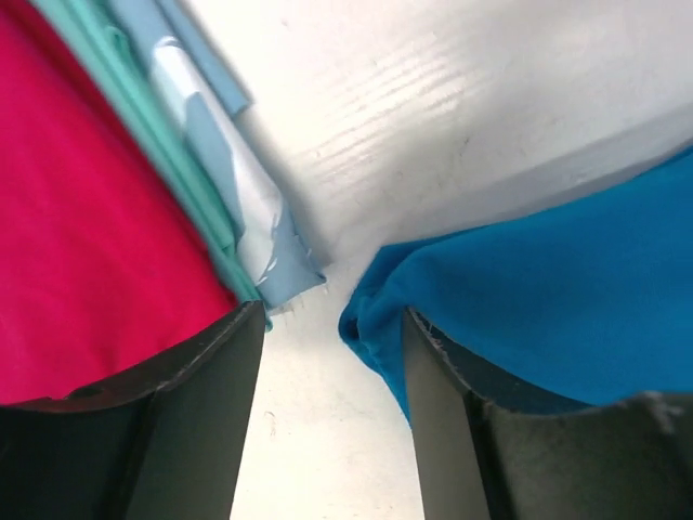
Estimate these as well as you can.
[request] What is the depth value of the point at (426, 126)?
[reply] 5.9 inches.
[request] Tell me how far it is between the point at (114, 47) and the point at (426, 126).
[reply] 4.5 inches.
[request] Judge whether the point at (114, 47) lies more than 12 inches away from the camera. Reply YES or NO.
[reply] NO.
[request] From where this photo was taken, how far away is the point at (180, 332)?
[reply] 7.1 inches.
